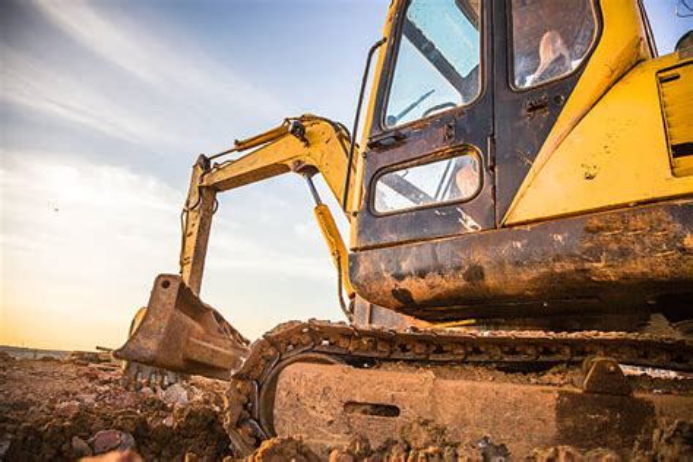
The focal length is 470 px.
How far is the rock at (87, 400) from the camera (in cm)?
367.2
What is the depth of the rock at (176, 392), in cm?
413.7
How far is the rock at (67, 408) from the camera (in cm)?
275.0
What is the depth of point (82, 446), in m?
2.408
